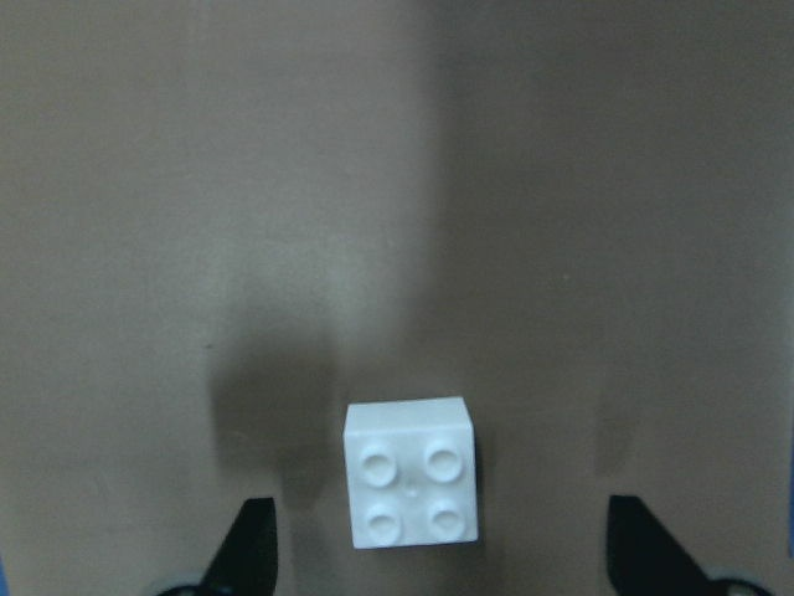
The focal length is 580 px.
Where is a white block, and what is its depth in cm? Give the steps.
Position in the image: (410, 450)
Edges: (406, 401), (415, 544)
Apparent size = √((415 - 406)² + (544 - 401)²) = 143 px
Real size ≈ 3.6 cm
Depth = focal length × real size / apparent size = 580 × 3.6 / 143 = 14.6 cm
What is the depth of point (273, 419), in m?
0.159
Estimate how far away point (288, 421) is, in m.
0.160
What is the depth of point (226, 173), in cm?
14.5
